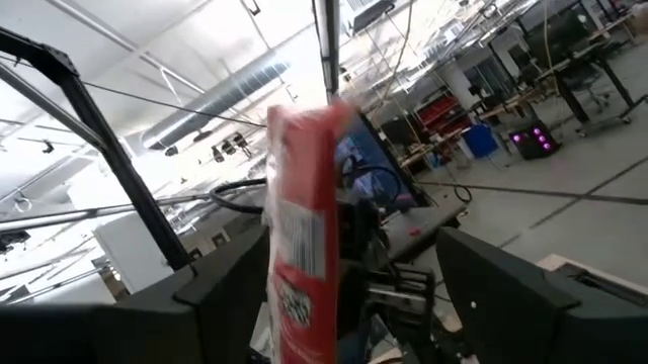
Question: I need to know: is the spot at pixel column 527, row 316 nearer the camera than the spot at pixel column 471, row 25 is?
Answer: Yep.

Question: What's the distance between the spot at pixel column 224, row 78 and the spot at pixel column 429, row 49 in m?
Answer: roughly 3.28 metres

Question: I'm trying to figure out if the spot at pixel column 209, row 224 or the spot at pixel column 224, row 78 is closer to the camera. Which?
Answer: Looks like the spot at pixel column 224, row 78.

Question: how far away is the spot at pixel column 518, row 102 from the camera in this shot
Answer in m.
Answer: The camera is 4.76 metres from the spot at pixel column 518, row 102.

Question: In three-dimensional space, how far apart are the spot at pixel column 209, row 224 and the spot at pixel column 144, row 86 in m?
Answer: Looks like 2.20 metres.

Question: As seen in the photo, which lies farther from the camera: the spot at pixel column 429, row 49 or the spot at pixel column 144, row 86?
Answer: Probably the spot at pixel column 429, row 49.

